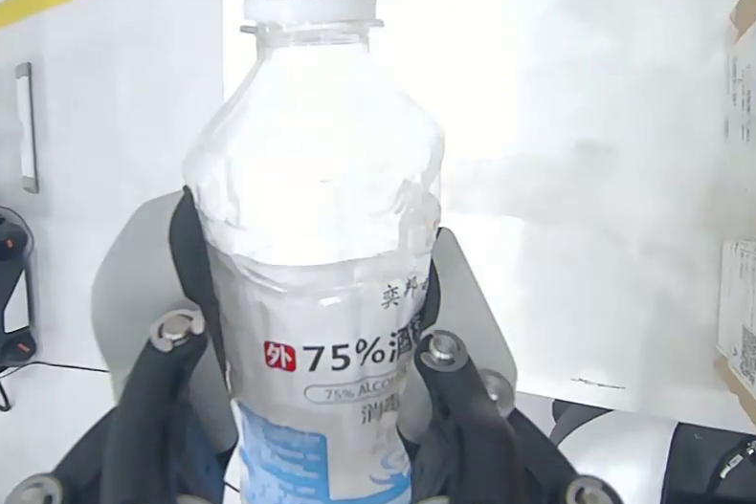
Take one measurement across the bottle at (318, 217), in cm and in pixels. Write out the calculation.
Real span: about 5.3 cm
Edges: (199, 212), (438, 224)
Span in the image = sqrt((438 - 199)^2 + (224 - 212)^2) = 239 px
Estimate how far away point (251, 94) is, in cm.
9.6
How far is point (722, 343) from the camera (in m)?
0.281
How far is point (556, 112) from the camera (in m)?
0.334
